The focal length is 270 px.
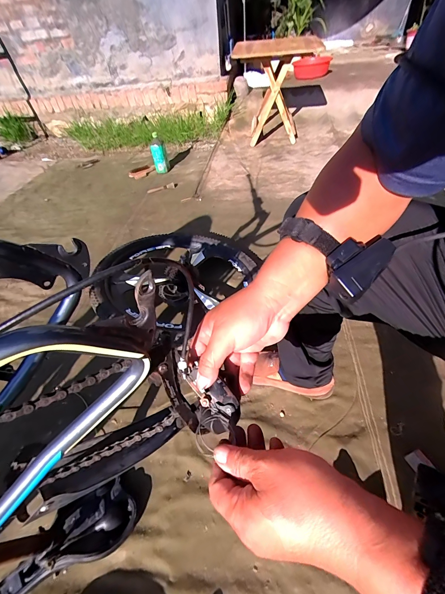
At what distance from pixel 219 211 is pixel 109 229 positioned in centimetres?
53.5

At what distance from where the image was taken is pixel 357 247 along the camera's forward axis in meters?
0.269

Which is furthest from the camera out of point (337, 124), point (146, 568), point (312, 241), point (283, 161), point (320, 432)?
point (337, 124)

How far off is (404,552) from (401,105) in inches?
12.42

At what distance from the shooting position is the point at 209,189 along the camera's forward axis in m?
1.467

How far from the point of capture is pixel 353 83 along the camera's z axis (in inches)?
83.77

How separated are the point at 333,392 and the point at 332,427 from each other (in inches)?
3.16

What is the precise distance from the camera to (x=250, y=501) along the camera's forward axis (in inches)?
7.74

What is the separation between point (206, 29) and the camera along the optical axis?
1.733 meters

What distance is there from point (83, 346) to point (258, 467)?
0.159m

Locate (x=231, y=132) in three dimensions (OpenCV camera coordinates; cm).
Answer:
(6.8, -122.3, 202.8)

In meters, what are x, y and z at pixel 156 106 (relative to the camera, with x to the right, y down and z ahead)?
(-0.547, -1.567, 2.239)

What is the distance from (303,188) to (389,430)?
1148 mm

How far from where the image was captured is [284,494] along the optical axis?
0.187 metres

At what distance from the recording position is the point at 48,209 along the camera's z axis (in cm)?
146.2

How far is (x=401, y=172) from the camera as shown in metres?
0.245

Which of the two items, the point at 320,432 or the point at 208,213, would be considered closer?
the point at 320,432

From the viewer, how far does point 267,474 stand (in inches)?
7.91

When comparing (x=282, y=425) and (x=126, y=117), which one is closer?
(x=282, y=425)

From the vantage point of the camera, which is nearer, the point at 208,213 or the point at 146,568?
the point at 146,568

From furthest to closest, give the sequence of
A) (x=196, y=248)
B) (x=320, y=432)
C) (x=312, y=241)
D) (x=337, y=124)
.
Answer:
(x=337, y=124) > (x=196, y=248) > (x=320, y=432) > (x=312, y=241)

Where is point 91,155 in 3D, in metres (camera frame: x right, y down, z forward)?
(-1.045, -1.123, 2.164)

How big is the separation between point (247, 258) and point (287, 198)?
20.91 inches
